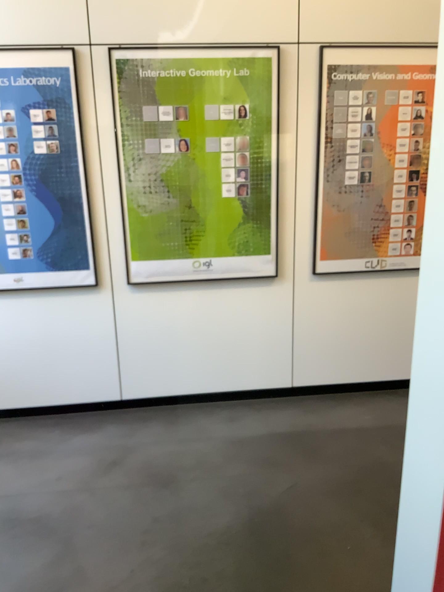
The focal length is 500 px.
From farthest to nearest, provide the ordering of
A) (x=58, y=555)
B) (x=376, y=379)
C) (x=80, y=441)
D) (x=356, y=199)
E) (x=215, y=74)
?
(x=376, y=379)
(x=356, y=199)
(x=215, y=74)
(x=58, y=555)
(x=80, y=441)

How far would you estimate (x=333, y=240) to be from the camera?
10.0 ft

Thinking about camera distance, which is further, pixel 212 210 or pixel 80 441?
pixel 212 210

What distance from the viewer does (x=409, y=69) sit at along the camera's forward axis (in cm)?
282

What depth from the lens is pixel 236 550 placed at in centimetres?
207

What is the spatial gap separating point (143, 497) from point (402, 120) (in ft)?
8.16

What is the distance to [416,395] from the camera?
1.00m

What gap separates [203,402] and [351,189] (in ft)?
5.25

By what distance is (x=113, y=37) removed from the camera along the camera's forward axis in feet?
8.64

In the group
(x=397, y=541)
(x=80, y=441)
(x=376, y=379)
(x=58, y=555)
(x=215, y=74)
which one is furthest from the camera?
(x=376, y=379)

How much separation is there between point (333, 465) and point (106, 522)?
3.83ft

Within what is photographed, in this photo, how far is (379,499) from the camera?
2344mm

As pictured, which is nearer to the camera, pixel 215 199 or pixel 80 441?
pixel 80 441

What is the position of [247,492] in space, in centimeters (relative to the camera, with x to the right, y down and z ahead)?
(13, 98, 241)

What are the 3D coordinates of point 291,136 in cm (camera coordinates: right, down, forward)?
(40, -88, 287)

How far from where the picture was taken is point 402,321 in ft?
10.8

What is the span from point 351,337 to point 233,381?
825 millimetres

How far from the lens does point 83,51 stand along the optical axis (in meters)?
2.62

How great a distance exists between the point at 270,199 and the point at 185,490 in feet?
5.43

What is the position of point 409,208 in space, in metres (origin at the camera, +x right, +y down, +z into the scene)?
(1.16, -0.50, 3.08)

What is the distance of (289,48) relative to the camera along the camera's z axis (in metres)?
2.74

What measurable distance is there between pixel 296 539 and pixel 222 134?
2.09 m

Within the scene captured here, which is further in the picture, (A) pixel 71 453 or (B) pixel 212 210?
(B) pixel 212 210
